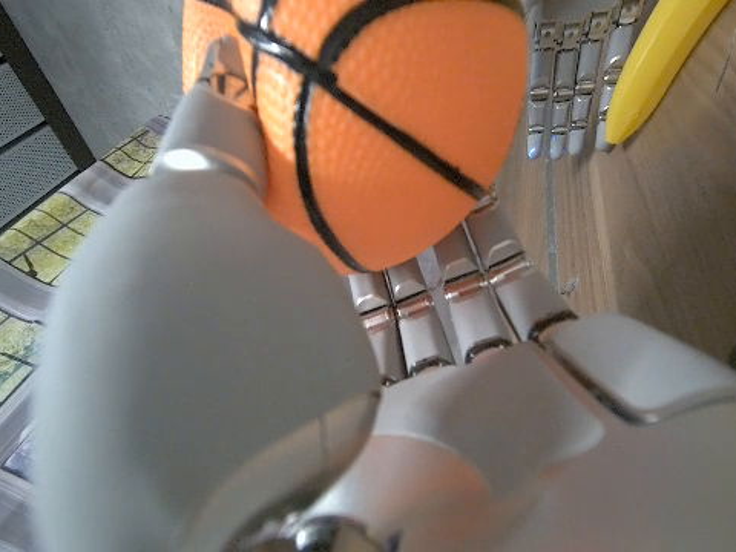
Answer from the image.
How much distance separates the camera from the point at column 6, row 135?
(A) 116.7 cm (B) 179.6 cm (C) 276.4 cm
A

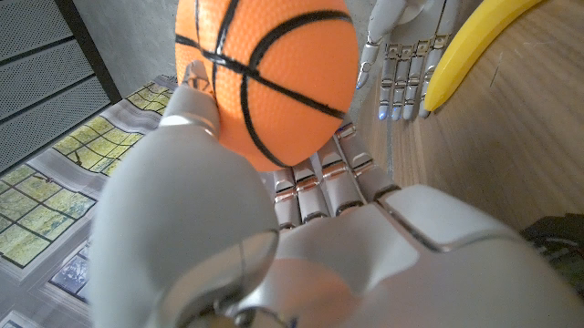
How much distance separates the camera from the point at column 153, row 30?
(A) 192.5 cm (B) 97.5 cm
B

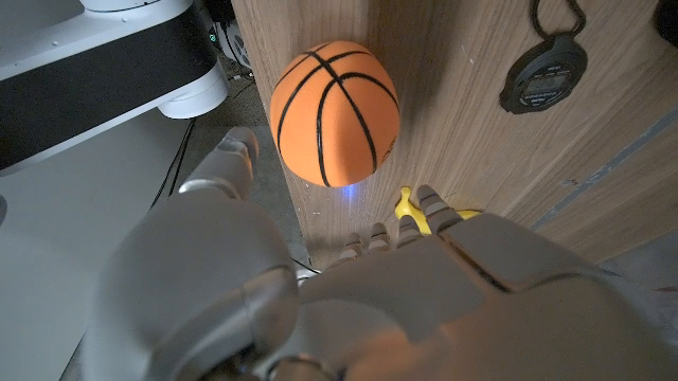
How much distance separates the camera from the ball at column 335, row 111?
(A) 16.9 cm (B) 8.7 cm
A

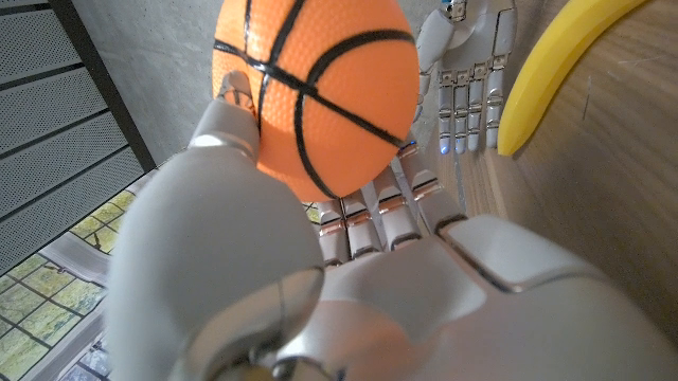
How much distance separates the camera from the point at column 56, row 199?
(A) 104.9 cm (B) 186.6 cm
A

